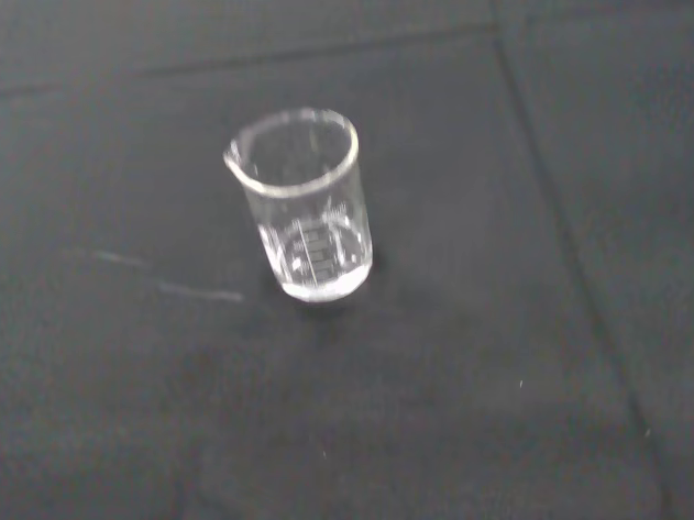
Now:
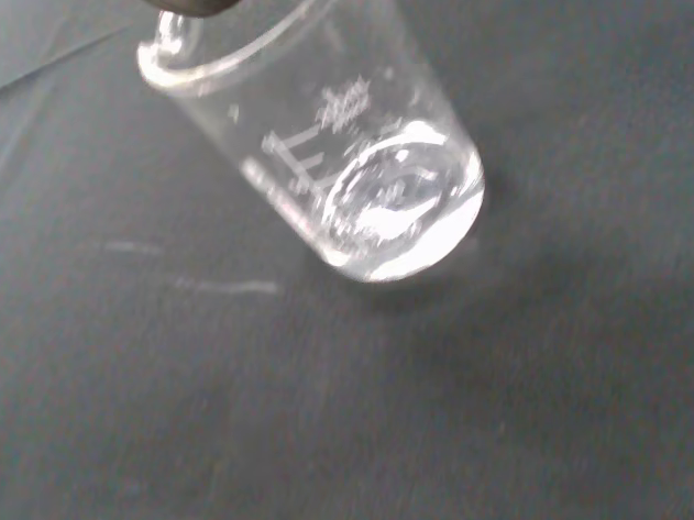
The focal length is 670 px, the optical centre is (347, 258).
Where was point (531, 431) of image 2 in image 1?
[395, 380]
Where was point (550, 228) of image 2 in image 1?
[406, 285]
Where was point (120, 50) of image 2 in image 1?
[76, 99]
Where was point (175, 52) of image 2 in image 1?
[231, 160]
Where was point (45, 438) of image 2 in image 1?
[62, 379]
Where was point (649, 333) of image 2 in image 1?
[449, 339]
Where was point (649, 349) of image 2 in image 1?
[449, 346]
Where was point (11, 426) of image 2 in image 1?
[25, 371]
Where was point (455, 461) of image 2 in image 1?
[357, 393]
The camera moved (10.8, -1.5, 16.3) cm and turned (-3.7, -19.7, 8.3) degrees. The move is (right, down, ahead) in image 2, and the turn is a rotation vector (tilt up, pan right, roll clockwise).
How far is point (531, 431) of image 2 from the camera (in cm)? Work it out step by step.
Match in image 1: (395, 380)
Lens distortion: small
Without the rotation = (395, 380) rotated by (3.7, 19.7, -8.3) degrees = (656, 318)
Disparity in x = 656 - 531 = 125 px
Pixels from centre = 656 - 347 = 309 px
Depth = (focal length * move right - pixels from centre * move ahead) / disparity = (670 * 10.8 - 309 * 16.3) / 125 = (7236 - 5036.7) / 125 = 2199.3 / 125 = 17.6 cm
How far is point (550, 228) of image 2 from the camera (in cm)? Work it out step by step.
Match in image 1: (406, 285)
Lens distortion: small
Without the rotation = (406, 285) rotated by (3.7, 19.7, -8.3) degrees = (655, 214)
Disparity in x = 655 - 550 = 105 px
Pixels from centre = 655 - 347 = 308 px
Depth = (focal length * move right - pixels from centre * move ahead) / disparity = (670 * 10.8 - 308 * 16.3) / 105 = (7236 - 5020.4) / 105 = 2215.6 / 105 = 21.1 cm
